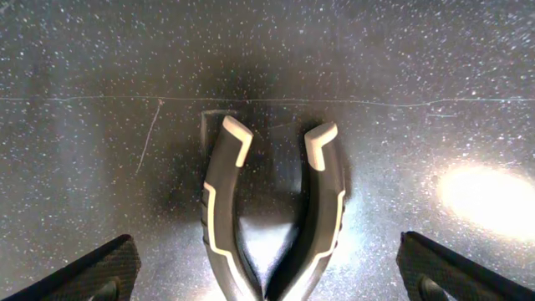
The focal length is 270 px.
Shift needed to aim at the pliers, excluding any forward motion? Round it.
right by 0.01 metres, down by 0.02 metres

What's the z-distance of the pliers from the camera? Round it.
approximately 0.11 metres

